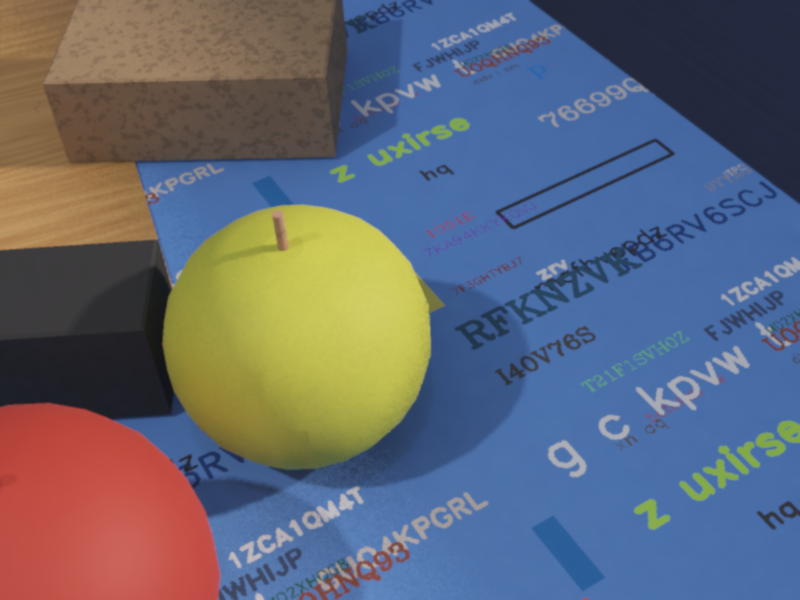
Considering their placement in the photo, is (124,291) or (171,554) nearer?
(171,554)

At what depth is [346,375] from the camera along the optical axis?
0.249m

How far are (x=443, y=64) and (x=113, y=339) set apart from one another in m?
0.179

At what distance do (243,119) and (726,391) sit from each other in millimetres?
169

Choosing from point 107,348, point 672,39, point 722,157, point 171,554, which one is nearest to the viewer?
point 171,554

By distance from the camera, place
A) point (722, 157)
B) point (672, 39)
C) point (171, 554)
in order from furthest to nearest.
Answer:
point (672, 39) → point (722, 157) → point (171, 554)

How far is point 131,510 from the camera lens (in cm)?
20.8

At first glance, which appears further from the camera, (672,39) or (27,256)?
(672,39)

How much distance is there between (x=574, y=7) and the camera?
84.4 centimetres

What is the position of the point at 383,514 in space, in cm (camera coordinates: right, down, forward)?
(-0.4, 5.2, 27.6)

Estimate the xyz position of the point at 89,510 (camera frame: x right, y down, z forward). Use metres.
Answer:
(-0.055, 0.038, 0.203)

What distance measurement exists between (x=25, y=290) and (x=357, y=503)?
3.89 inches

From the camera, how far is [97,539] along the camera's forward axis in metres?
0.201

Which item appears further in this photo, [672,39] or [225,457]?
[672,39]

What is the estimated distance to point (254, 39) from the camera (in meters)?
0.361

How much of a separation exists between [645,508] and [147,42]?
21.2cm

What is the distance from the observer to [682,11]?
2.423 feet

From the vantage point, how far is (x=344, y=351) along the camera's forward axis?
24.8 centimetres

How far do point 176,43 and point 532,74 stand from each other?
12.3cm

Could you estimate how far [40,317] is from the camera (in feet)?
0.914

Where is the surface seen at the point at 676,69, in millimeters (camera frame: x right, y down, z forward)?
(187, -156, 769)

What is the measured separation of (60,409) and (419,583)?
0.300 ft

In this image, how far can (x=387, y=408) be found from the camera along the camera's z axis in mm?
260
